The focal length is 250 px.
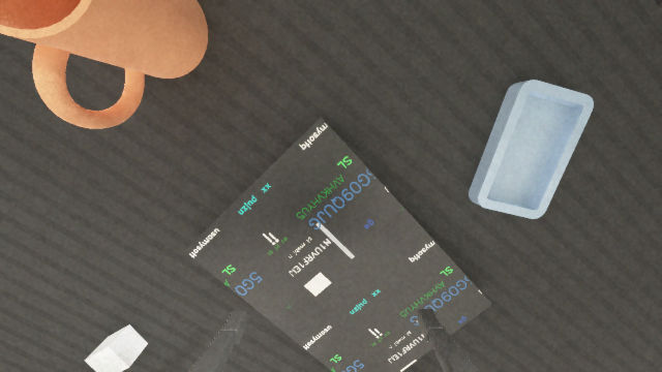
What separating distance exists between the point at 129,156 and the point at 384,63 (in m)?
0.208

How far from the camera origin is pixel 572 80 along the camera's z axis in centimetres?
19.7

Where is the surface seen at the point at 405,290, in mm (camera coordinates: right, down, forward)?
(64, 89, 216)

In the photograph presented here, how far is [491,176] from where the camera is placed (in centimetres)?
19.9

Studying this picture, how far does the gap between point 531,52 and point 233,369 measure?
0.380 metres

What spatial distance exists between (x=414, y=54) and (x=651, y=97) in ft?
0.644

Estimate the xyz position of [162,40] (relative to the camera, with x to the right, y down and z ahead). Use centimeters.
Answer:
(-9.2, -8.0, 13.9)

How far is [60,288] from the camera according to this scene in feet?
0.731

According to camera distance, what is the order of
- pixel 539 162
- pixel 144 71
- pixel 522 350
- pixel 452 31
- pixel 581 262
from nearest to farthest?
pixel 144 71 < pixel 452 31 < pixel 539 162 < pixel 581 262 < pixel 522 350

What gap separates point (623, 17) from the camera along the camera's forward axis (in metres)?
0.188

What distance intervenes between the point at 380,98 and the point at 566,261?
0.759ft

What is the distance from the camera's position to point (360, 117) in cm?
19.8

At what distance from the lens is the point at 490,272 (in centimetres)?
23.6

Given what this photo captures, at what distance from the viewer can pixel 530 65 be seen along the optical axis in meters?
0.194

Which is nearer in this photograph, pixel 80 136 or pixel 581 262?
pixel 80 136

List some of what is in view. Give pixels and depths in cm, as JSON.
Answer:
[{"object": "mug", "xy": [108, 38], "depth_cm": 11.3}, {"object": "block", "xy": [117, 351], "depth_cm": 21.4}, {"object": "book", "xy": [336, 259], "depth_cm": 20.6}, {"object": "tray", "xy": [530, 148], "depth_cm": 20.6}]

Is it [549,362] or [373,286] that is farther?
[549,362]

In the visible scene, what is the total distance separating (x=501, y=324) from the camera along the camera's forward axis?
0.823 ft
